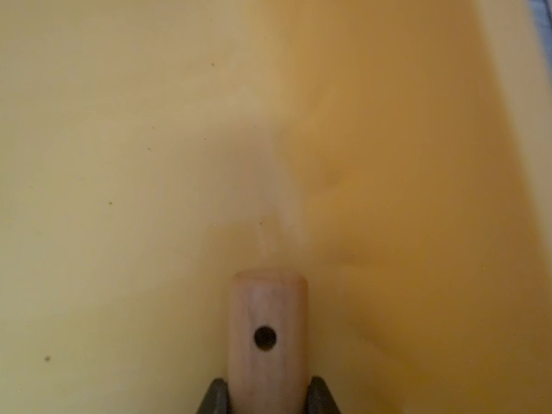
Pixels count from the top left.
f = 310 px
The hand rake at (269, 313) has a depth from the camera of 7.6 cm.
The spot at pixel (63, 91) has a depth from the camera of 9.8 cm.
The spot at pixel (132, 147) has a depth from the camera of 9.9 cm.
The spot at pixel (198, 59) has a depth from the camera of 10.4 cm.
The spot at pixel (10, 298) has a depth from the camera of 9.0 cm.
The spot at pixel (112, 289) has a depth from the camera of 9.4 cm.
